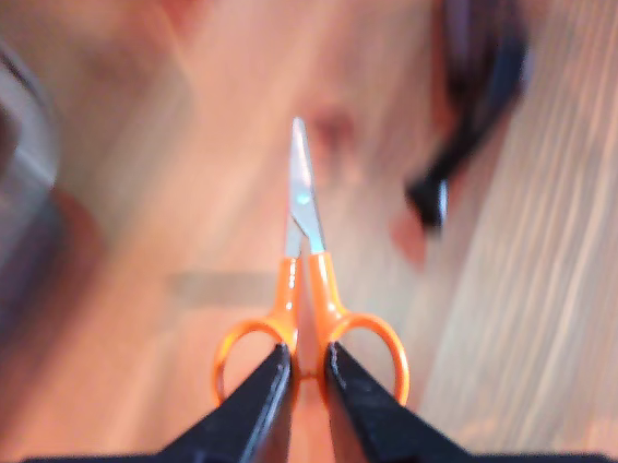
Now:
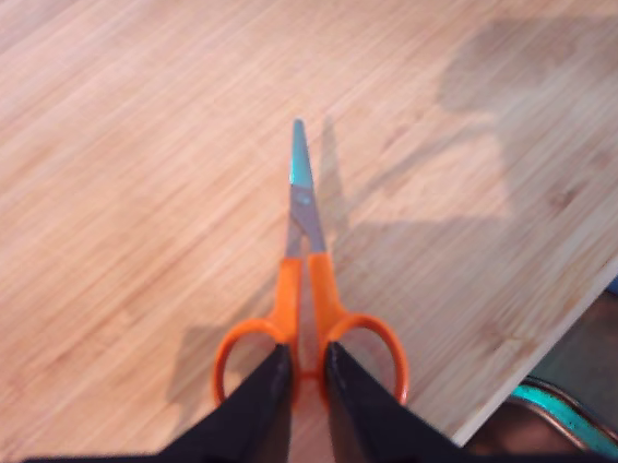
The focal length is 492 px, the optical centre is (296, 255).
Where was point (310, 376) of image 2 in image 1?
moved
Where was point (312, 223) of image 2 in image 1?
moved
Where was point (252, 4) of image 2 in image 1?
out of view
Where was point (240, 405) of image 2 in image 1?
on the gripper
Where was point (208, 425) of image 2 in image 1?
on the gripper
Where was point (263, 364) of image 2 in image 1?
on the gripper
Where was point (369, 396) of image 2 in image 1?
on the gripper
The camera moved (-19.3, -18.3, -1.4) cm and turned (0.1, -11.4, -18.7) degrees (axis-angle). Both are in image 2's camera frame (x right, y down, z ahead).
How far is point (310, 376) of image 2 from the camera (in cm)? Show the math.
In image 1: it moved, so can't triangulate
Depth ≈ 14.3 cm
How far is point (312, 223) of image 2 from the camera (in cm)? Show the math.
In image 1: it moved, so can't triangulate
Depth ≈ 15.6 cm
